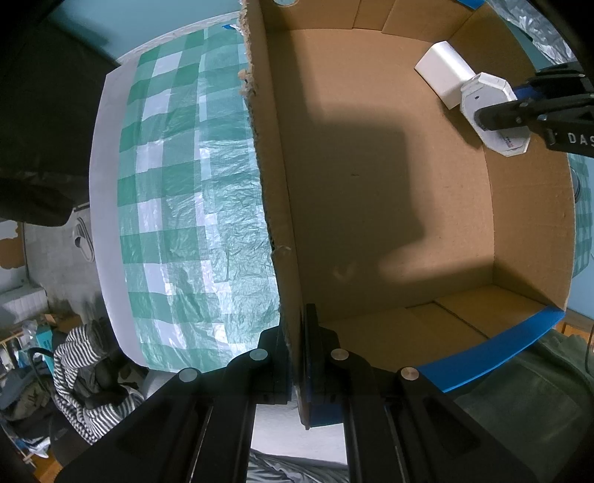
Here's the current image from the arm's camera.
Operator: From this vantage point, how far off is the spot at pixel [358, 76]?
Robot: 16 cm.
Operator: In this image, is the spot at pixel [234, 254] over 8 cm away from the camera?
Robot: Yes.
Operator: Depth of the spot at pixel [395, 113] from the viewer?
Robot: 17 cm.
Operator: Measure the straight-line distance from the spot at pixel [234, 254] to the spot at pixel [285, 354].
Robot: 12 cm.
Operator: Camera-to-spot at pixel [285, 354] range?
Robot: 8 cm.
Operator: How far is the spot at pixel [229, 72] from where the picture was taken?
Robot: 16 cm.
